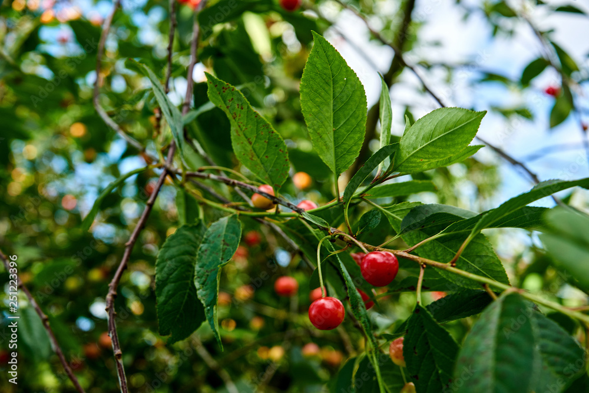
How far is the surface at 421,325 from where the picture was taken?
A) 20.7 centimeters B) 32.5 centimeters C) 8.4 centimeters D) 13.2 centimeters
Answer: A) 20.7 centimeters
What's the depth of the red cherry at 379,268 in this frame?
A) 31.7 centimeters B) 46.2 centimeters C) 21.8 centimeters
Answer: C) 21.8 centimeters
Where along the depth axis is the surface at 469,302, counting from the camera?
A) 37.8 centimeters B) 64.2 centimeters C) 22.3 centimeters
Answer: C) 22.3 centimeters
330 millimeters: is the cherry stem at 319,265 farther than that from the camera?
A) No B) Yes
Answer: A) No
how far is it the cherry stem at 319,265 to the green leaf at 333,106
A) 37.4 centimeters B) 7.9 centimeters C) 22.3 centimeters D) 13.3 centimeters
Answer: B) 7.9 centimeters
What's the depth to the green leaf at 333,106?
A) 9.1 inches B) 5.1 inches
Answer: A) 9.1 inches
